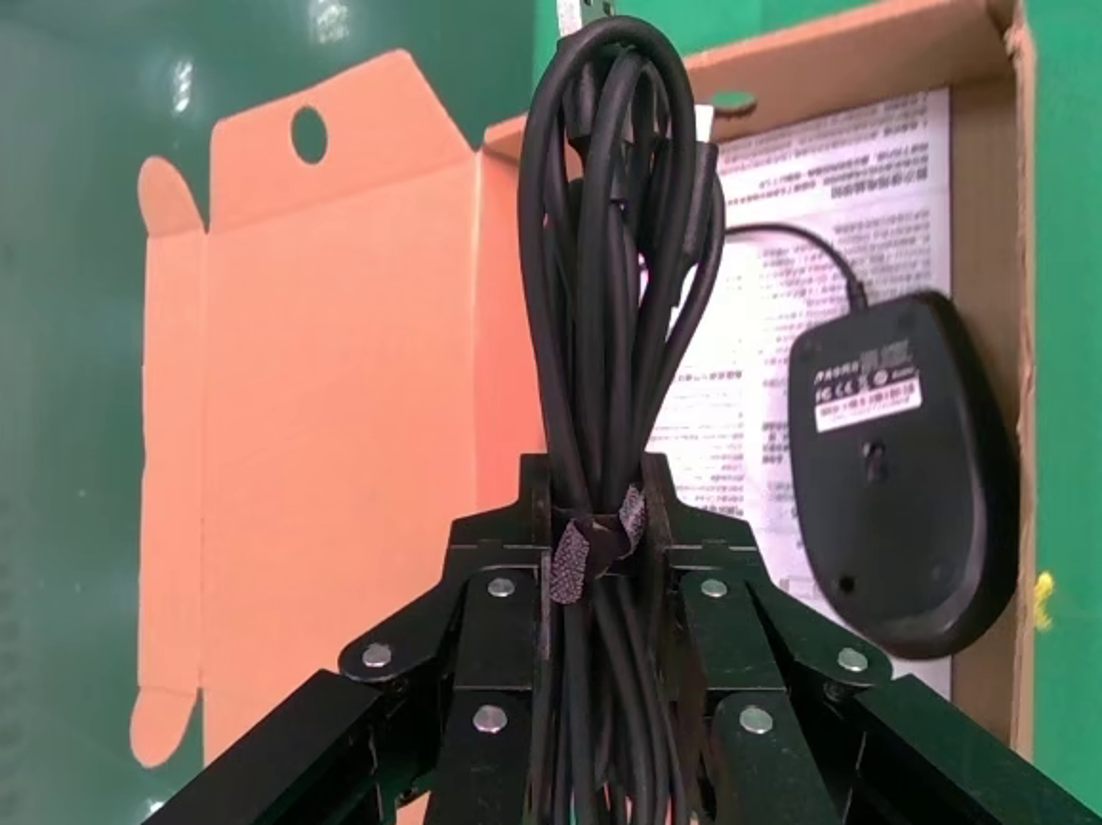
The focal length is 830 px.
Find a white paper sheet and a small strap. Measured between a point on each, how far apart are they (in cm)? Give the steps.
White paper sheet: pixel (847, 172), depth ≈ 25.9 cm
Small strap: pixel (599, 538), depth ≈ 14.7 cm
Difference across the image ≈ 13.5 cm
Depth difference = 25.9 - 14.7 = 11.2 cm
Distance = sqrt(difference across the image^2 + depth difference^2) = sqrt(13.5^2 + 11.2^2) = 17.5 cm
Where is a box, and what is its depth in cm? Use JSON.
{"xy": [342, 420], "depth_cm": 38.8}
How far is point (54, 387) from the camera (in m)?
0.573
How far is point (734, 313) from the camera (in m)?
0.284
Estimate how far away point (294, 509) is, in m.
0.410
